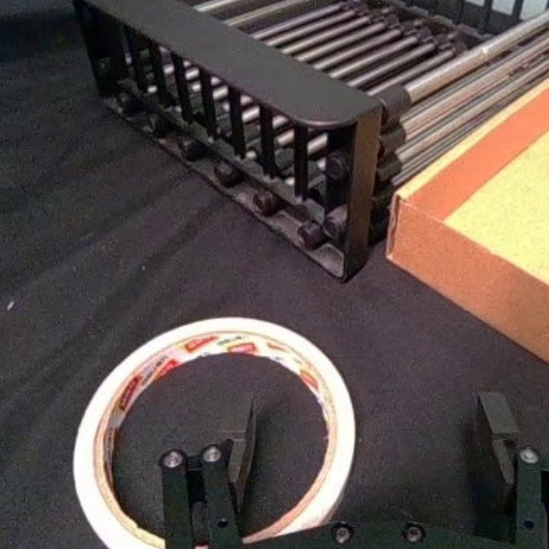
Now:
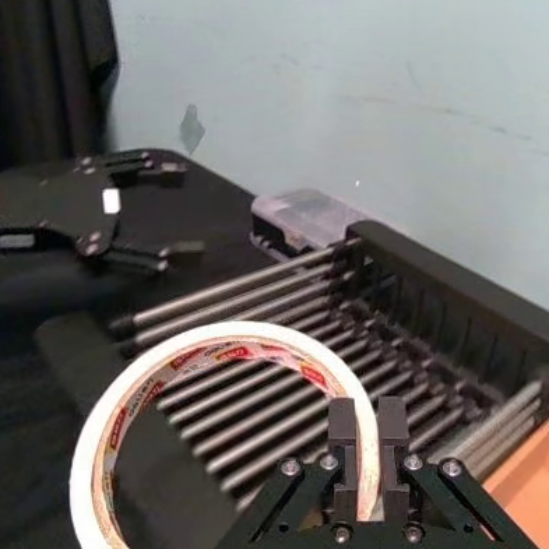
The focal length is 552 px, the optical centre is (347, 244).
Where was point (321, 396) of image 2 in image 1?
[347, 64]
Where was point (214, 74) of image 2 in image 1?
out of view
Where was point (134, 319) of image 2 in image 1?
out of view
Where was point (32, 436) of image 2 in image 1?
[60, 114]
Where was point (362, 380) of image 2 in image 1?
[386, 51]
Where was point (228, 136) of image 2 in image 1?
out of view
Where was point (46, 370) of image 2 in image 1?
[57, 69]
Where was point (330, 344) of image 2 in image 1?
[347, 27]
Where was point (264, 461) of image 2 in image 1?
hidden
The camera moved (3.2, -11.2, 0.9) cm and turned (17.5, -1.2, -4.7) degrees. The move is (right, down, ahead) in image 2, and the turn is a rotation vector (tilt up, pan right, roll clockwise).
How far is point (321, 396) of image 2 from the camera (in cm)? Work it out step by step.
In image 1: (347, 64)
Lens distortion: small
Without the rotation = (347, 64) rotated by (-17.5, 1.2, 4.7) degrees = (366, 239)
Parallax in y = 239 - 396 = -157 px
Pixels from centre = 239 - 244 = -5 px
Depth = (focal length · move down - pixels from centre · move ahead) / parallax = (552 · (-11.2) - (-5) · 0.9) / (-157) = (-6182.4 - (-4.5)) / (-157) = -6177.9 / (-157) = 39.3 cm
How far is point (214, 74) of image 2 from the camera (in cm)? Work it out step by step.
In image 1: out of view, so can't triangulate
Estimated depth ≈ 74.3 cm
